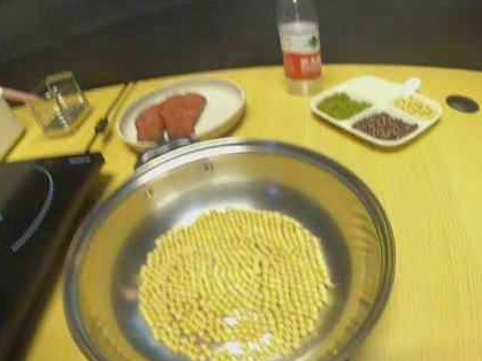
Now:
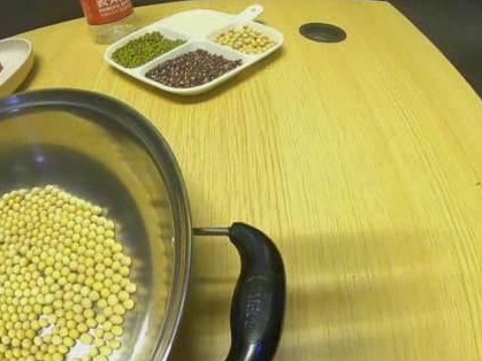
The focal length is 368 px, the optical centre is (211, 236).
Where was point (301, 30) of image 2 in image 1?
[447, 101]
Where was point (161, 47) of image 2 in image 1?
[353, 106]
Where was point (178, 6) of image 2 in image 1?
[349, 69]
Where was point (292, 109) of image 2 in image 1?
[455, 164]
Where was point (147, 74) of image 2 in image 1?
[353, 127]
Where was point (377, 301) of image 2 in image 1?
out of view
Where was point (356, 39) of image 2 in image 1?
out of view
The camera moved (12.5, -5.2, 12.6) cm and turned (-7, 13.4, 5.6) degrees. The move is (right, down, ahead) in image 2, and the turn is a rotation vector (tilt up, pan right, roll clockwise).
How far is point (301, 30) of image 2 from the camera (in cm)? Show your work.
Match in image 1: (447, 101)
Lens distortion: too large to triangulate
Depth ~ 36.0 cm
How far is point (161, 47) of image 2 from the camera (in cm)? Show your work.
Match in image 1: (353, 106)
Lens distortion: too large to triangulate
Depth ~ 34.5 cm
